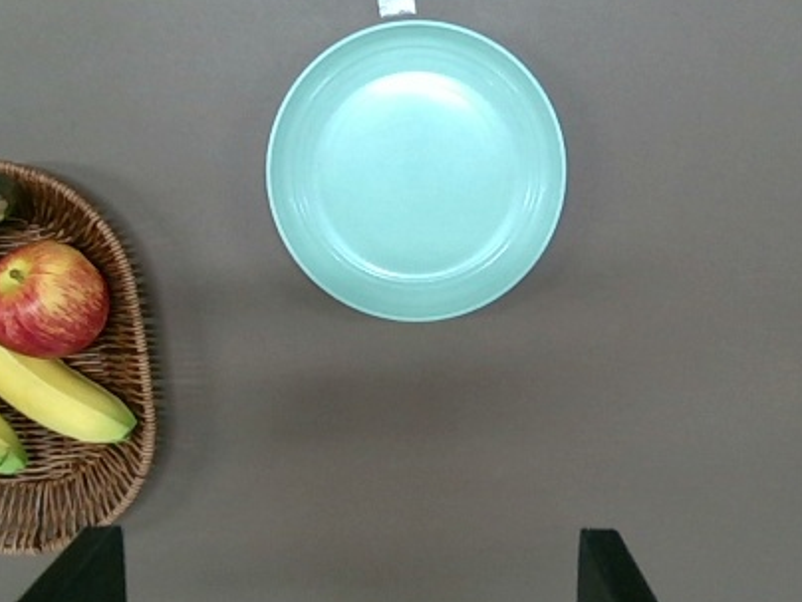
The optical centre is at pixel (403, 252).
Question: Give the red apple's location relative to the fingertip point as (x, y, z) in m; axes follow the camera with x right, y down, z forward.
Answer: (-0.215, -0.031, 0.315)

